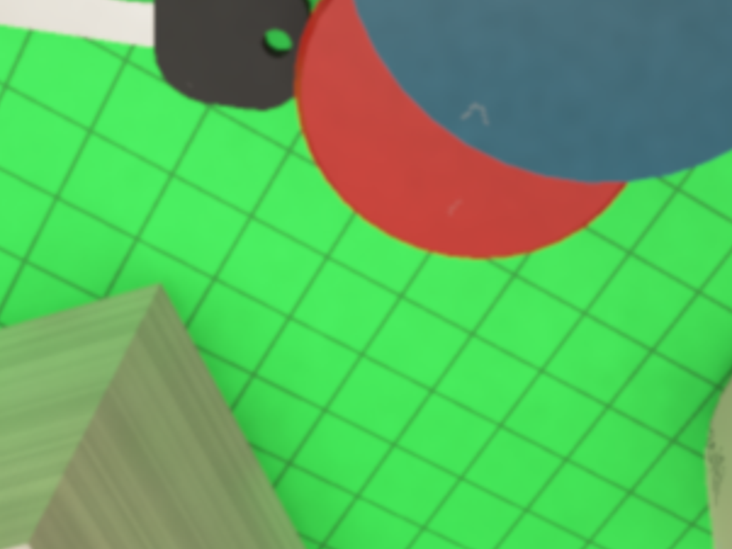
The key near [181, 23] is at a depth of 20.4 centimetres.
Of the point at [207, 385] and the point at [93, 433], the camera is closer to the point at [93, 433].
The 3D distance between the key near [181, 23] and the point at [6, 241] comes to 4.8 centimetres.
